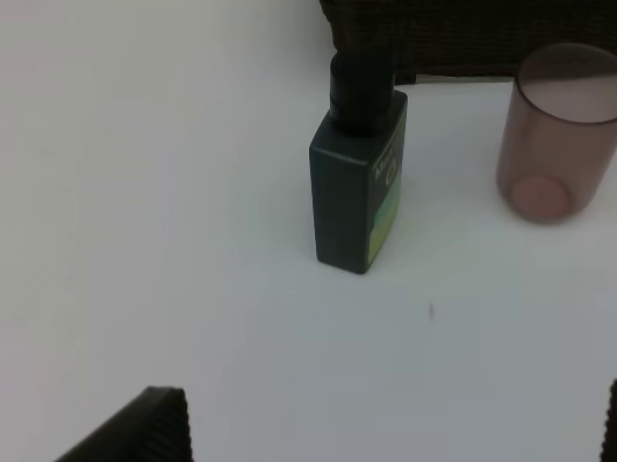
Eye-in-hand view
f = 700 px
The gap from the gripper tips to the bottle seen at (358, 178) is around 9 in.
